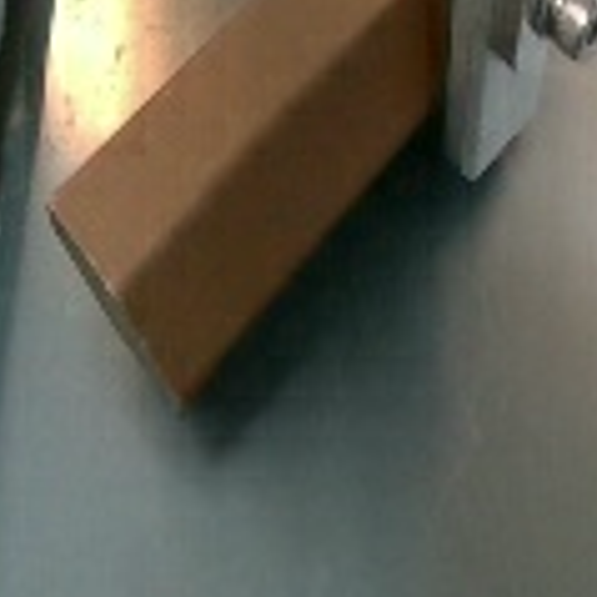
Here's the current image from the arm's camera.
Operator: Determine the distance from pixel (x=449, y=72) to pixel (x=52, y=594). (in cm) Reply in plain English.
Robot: roughly 9 cm
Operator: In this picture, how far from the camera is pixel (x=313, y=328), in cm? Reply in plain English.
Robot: The depth is 14 cm.
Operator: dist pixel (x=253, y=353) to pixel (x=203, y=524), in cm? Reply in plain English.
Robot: 2 cm
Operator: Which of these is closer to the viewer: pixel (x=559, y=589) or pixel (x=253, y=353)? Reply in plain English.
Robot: The closer one is pixel (x=559, y=589).
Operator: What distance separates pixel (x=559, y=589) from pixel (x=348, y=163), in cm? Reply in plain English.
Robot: It's about 6 cm.
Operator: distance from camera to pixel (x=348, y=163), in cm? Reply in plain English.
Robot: I'd say 13 cm.
